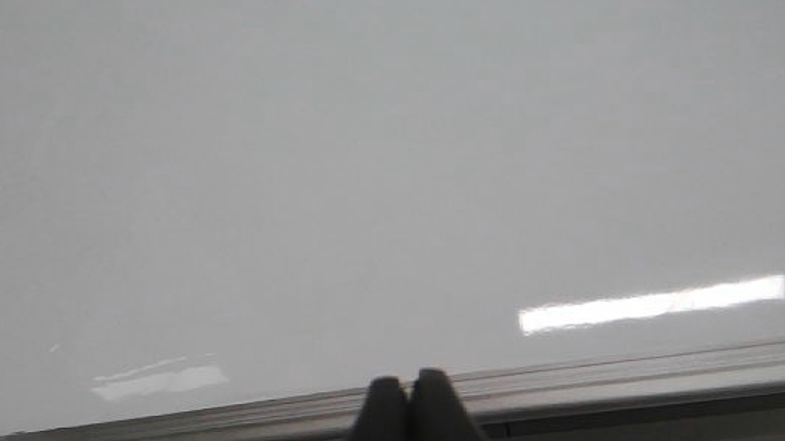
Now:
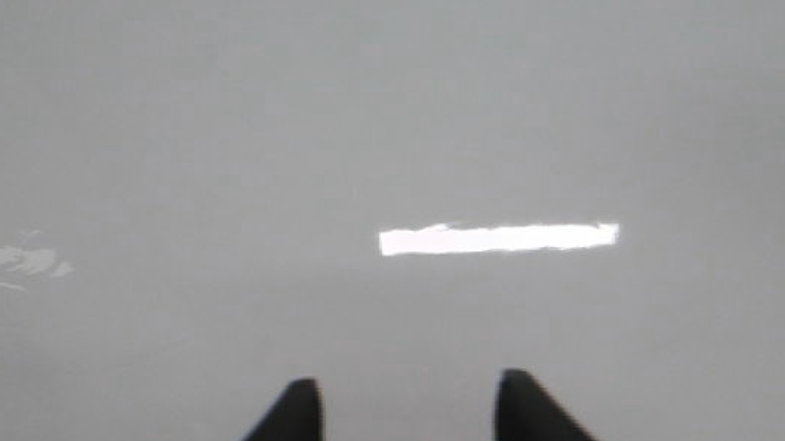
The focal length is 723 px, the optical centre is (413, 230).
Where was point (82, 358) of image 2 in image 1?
[191, 305]
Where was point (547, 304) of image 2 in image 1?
[679, 174]
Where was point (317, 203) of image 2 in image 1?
[408, 110]
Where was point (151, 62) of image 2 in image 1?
[235, 7]
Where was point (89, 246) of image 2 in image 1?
[191, 192]
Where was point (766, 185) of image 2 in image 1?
out of view
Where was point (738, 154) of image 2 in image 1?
out of view
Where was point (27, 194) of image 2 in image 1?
[132, 152]
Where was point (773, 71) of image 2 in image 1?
out of view
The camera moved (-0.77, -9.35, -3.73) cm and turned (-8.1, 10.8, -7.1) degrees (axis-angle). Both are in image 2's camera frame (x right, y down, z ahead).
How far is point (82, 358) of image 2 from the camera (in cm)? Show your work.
Same point in image 1: (191, 305)
Lens distortion: small
Corrected for the turn = (191, 305) rotated by (8.1, -10.8, 7.1) degrees = (30, 165)
Parallax in y = 165 − 358 = -193 px
Pixels from centre = 165 − 230 = -65 px
Depth = (focal length × move down − pixels from centre × move ahead) ÷ parallax = (723 × (-9.35) − (-65) × (-3.73)) ÷ (-193) = (-6760.05 − 242.45) ÷ (-193) = -7002.5 ÷ (-193) = 36.3 cm
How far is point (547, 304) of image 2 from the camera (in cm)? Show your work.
Same point in image 1: (679, 174)
Lens distortion: small
Corrected for the turn = (679, 174) rotated by (8.1, -10.8, 7.1) degrees = (547, 99)
Parallax in y = 99 − 304 = -205 px
Pixels from centre = 99 − 230 = -131 px
Depth = (focal length × move down − pixels from centre × move ahead) ÷ parallax = (723 × (-9.35) − (-131) × (-3.73)) ÷ (-205) = (-6760.05 − 488.63) ÷ (-205) = -7248.68 ÷ (-205) = 35.4 cm
